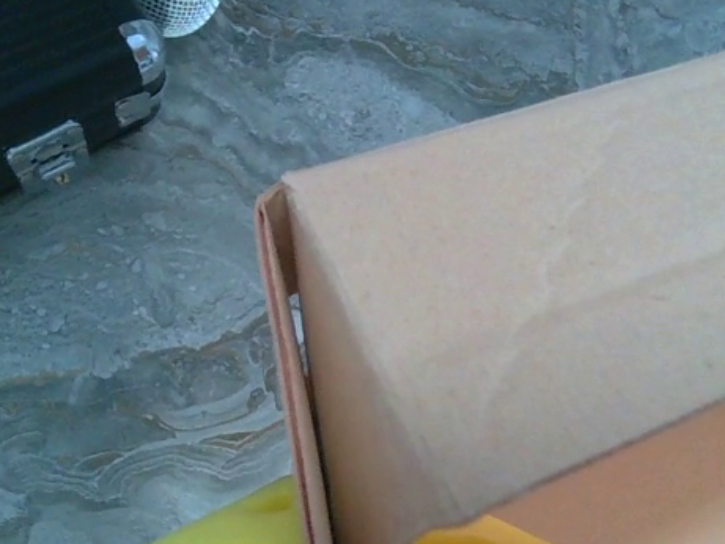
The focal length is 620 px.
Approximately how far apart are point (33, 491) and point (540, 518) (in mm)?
186

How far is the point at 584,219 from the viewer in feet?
0.186

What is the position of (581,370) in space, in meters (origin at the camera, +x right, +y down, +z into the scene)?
(0.017, 0.008, 0.048)

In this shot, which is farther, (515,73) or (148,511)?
(515,73)

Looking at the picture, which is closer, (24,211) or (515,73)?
(24,211)

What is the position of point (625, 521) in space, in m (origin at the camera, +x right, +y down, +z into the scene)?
(0.058, 0.056, 0.138)

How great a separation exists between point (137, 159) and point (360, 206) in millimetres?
228

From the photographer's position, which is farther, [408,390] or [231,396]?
[231,396]

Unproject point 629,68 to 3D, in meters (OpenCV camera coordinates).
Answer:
(0.154, -0.118, 0.363)

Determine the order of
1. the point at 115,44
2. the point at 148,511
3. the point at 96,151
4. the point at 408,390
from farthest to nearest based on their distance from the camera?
the point at 96,151 > the point at 148,511 > the point at 115,44 > the point at 408,390

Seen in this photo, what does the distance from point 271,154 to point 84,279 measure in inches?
3.84

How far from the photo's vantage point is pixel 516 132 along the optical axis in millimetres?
63

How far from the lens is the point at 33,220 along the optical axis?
9.52 inches

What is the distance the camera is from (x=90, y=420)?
0.235 meters

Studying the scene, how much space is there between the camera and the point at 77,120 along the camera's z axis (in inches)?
8.15

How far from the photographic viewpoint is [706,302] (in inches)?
2.04

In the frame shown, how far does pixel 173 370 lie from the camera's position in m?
0.248

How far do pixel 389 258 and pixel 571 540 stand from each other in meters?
0.111

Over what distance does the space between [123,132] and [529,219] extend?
0.221 m

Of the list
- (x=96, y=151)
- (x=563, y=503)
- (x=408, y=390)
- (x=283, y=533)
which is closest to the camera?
(x=408, y=390)

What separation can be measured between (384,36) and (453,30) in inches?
1.59

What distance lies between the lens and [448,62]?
0.323 meters

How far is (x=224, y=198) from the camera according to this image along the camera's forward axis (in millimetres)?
270
